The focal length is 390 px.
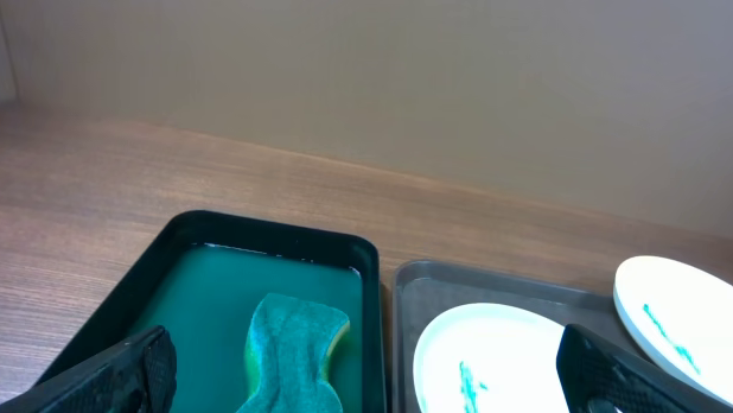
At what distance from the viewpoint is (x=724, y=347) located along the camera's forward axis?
382 millimetres

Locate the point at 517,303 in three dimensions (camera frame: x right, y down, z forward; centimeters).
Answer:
(15.3, 9.8, 38.7)

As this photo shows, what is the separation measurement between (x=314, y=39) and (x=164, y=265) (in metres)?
0.353

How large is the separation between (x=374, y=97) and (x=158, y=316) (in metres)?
0.398

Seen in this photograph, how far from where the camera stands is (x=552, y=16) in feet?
1.635

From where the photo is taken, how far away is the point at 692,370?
1.119 ft

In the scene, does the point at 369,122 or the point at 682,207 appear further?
the point at 682,207

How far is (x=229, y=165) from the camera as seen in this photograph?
523mm

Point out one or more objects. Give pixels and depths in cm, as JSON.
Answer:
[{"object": "sponge", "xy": [293, 363], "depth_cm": 24.3}]

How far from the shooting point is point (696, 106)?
0.553m

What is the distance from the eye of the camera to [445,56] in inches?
20.72

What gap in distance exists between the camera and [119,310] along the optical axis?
0.852ft

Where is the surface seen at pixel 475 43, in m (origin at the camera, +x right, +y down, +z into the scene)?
(0.146, -0.220, 0.518)

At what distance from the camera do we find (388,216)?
0.492 m

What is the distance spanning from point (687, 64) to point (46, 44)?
34.73 inches

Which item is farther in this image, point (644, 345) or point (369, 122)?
point (369, 122)

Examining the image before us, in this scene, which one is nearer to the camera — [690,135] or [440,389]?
[440,389]

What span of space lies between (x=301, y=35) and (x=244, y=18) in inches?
3.01
